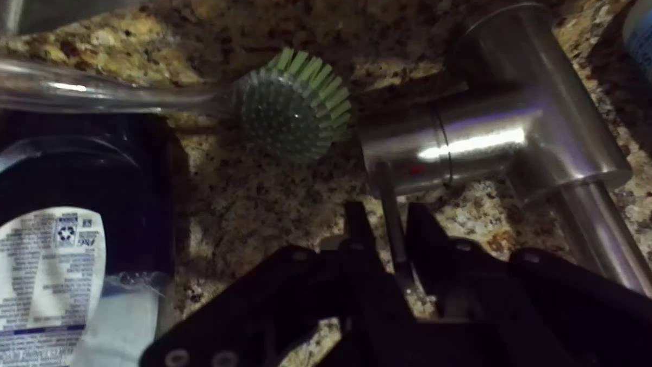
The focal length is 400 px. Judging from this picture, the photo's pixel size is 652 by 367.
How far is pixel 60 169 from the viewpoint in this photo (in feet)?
0.65

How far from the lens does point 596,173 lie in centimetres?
17.9

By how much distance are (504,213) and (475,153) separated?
0.231 ft

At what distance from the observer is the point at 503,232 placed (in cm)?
24.3

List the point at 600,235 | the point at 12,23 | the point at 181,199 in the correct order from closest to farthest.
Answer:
1. the point at 600,235
2. the point at 12,23
3. the point at 181,199

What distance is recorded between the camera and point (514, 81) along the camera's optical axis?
201mm

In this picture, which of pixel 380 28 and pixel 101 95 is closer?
pixel 101 95

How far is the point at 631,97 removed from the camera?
261mm

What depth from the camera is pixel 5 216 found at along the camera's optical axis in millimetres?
189

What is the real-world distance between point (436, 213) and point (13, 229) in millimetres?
228

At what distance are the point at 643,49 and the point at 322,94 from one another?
0.19 metres

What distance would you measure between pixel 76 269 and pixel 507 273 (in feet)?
0.60

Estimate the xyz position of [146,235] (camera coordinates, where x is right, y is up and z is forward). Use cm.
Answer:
(-9.4, -2.7, 20.7)

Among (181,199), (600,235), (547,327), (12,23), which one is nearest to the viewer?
(547,327)

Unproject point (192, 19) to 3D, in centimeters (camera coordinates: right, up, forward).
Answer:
(-6.4, 7.9, 19.1)

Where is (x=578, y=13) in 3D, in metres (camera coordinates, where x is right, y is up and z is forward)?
(0.148, 0.099, 0.237)

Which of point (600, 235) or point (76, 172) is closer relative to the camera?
point (600, 235)

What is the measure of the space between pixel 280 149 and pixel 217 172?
75mm

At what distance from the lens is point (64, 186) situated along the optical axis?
0.646 feet

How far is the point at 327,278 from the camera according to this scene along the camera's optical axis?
12.0cm

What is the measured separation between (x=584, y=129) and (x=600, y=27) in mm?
111

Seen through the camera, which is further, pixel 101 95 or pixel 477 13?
pixel 477 13

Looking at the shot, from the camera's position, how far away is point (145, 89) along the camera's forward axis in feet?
0.65
